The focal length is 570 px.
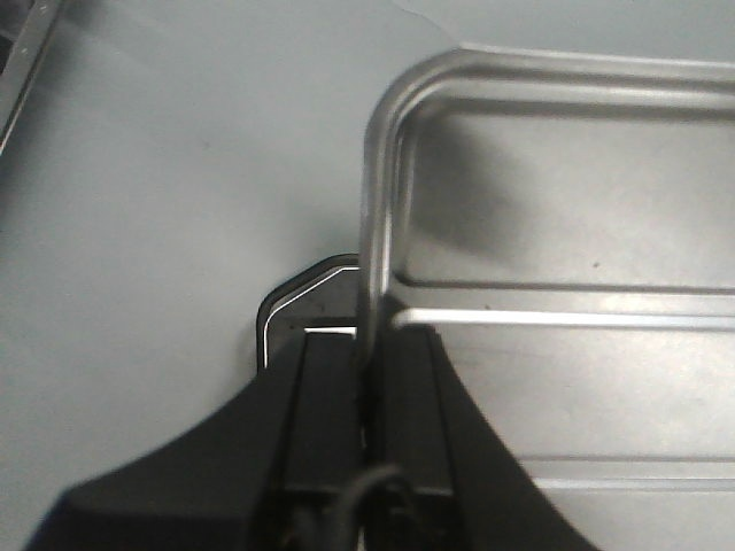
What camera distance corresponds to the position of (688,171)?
0.433 feet

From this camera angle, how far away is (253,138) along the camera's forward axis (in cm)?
92.7

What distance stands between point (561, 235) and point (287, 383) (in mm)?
78

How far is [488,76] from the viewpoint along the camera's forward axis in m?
0.114

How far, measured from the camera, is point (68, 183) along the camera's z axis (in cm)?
91.3

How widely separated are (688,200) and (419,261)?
6.6 cm

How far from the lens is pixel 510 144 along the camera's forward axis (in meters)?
0.127

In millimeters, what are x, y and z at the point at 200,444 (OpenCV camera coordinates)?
(-20, 24, 72)

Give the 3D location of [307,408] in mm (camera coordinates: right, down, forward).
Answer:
(-8, 24, 88)

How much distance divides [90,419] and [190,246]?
32.8 cm

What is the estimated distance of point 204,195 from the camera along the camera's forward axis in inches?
36.46

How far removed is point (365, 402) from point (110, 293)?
36.18 inches

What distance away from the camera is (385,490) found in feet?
0.232

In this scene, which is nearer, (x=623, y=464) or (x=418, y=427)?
(x=418, y=427)

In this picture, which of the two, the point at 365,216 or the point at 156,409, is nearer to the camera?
the point at 365,216

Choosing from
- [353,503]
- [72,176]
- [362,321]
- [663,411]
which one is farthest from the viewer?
[72,176]

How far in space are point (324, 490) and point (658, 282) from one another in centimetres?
10.7

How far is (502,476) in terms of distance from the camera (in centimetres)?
7.0

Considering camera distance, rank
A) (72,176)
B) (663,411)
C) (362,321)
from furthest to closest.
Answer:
(72,176)
(663,411)
(362,321)

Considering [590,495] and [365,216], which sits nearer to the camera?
[365,216]

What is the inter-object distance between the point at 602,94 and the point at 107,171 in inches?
36.44

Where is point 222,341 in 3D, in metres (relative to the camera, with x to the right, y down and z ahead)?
(-0.223, 0.145, 0.924)

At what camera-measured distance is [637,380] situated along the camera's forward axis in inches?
5.73
